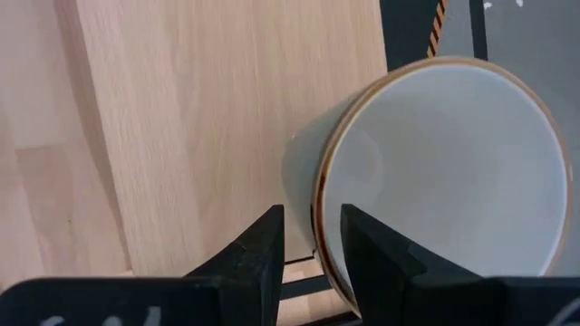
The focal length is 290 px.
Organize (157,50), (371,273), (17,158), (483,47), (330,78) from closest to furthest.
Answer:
(371,273), (157,50), (330,78), (17,158), (483,47)

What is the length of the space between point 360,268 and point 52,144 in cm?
35.3

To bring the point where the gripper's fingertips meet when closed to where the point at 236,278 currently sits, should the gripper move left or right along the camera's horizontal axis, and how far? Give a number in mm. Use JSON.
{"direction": "left", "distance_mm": 20}

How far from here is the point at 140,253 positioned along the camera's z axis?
0.193m

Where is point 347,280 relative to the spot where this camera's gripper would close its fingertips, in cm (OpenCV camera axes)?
(1.0, 2.1, -0.8)

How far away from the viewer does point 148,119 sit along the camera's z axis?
0.188 m

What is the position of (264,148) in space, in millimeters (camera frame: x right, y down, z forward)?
(-16, -11, 202)

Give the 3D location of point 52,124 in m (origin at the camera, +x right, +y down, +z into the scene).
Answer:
(-0.247, -0.042, 0.306)

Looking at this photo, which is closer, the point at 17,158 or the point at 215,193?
the point at 215,193

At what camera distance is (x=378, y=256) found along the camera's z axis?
7.2 centimetres

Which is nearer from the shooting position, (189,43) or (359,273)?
(359,273)

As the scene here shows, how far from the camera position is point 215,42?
0.192 metres

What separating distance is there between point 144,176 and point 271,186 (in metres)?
0.083

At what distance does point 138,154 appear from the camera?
188 mm

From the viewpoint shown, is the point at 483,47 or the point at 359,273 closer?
the point at 359,273

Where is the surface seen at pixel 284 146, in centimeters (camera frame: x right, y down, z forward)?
(-0.2, -1.3, 20.5)

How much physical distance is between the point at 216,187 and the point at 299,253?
0.076 metres

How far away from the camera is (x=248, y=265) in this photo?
63mm

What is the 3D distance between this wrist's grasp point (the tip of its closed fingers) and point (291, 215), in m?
0.102

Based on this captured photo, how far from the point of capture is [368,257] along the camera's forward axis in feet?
0.258

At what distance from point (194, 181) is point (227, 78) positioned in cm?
7.2

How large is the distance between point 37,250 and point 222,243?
25.0 cm

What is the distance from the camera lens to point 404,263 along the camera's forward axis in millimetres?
64

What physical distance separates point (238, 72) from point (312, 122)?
0.060 m

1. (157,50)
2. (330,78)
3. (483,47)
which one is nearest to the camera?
(157,50)

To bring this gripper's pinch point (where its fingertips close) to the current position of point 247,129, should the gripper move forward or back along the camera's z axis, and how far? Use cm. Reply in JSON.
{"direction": "forward", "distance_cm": 9.0}

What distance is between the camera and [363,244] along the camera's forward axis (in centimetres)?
8.1
